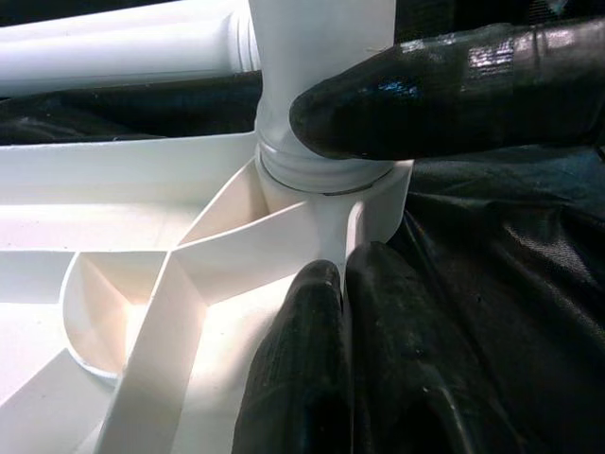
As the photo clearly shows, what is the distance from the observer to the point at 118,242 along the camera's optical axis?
0.178 m

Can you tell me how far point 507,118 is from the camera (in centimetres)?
7.5

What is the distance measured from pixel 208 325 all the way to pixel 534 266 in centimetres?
11.0

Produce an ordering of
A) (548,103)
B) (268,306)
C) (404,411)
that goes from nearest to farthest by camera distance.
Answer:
(404,411), (548,103), (268,306)

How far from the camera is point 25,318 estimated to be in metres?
0.154

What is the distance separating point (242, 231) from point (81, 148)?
82 millimetres

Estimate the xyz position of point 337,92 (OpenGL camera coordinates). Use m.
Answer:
(0.008, 0.033, -0.094)

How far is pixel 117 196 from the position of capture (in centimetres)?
19.0

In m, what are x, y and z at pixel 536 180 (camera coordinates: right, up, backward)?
(0.085, 0.017, -0.141)

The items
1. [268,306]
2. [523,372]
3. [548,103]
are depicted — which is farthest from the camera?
[268,306]

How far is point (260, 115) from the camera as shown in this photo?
0.409ft

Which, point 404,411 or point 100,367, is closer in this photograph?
point 404,411

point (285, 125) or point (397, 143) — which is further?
point (285, 125)

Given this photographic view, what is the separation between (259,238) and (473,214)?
0.238 feet

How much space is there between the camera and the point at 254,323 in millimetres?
134

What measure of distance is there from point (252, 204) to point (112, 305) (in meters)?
0.062

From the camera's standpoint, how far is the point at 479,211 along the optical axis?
0.422ft

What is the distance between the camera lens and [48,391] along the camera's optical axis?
0.368ft

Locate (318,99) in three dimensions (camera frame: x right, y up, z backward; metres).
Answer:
(0.003, 0.031, -0.095)

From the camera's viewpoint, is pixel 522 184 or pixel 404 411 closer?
pixel 404 411

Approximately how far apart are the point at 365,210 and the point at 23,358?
0.137 m

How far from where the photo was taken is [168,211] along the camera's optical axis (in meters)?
0.185

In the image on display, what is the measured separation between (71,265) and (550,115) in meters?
0.140
